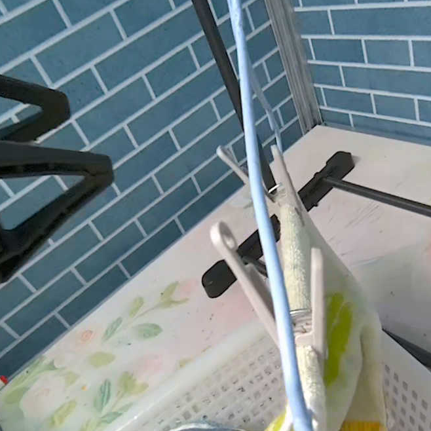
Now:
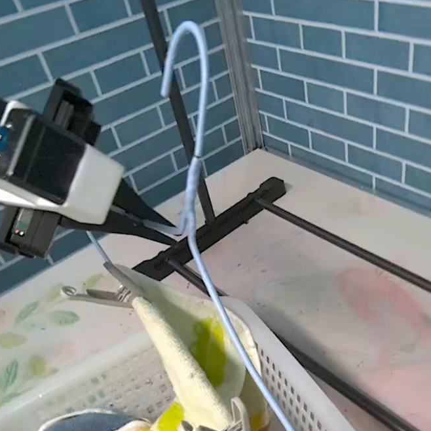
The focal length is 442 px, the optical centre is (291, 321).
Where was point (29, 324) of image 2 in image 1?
[116, 341]
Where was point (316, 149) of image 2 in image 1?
[380, 112]
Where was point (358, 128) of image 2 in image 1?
[429, 78]
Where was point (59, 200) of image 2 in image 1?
moved
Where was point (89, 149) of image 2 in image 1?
moved
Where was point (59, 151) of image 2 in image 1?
moved
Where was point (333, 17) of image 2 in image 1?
out of view
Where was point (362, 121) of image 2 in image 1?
out of view
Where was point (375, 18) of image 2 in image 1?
out of view
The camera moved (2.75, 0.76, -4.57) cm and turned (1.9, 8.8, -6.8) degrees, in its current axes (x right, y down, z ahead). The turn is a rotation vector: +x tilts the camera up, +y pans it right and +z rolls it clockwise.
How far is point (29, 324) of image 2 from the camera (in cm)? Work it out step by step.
Match in image 1: (116, 341)
Lens distortion: small
Corrected for the turn = (116, 341) rotated by (-1.9, -8.8, 6.8) degrees = (29, 331)
Shift in y = 331 - 324 = 7 px, too small to triangulate
Depth ≈ 62.9 cm
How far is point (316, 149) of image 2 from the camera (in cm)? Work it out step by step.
Match in image 1: (380, 112)
Lens distortion: small, but non-square pixels can throw off triangulation
Depth ≈ 85.9 cm
